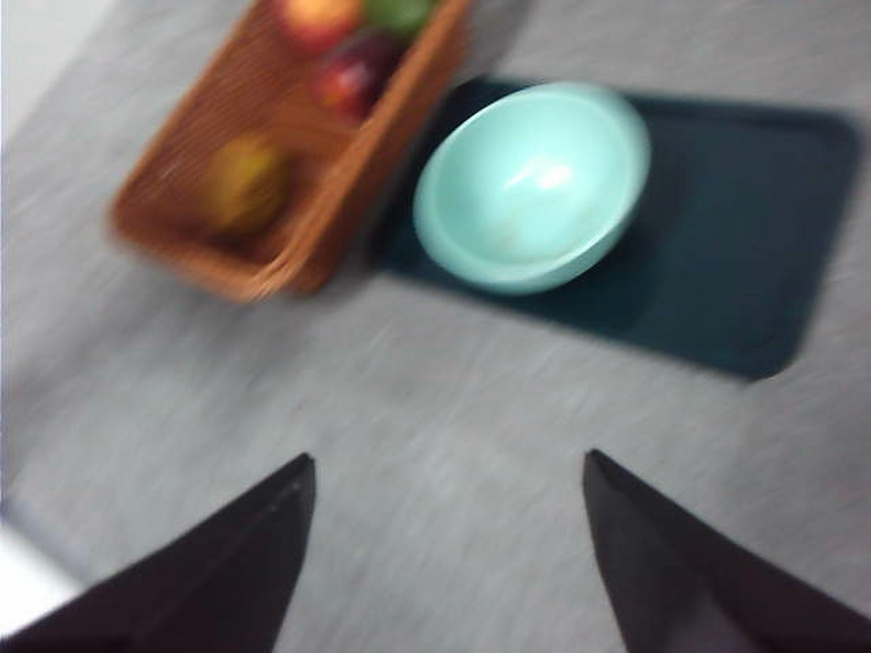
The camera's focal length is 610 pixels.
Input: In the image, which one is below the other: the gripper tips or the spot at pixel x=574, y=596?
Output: the spot at pixel x=574, y=596
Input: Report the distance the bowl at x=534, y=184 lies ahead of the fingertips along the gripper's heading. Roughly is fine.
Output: 29 centimeters
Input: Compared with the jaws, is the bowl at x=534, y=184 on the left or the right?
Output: right
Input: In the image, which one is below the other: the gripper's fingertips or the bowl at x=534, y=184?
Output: the gripper's fingertips
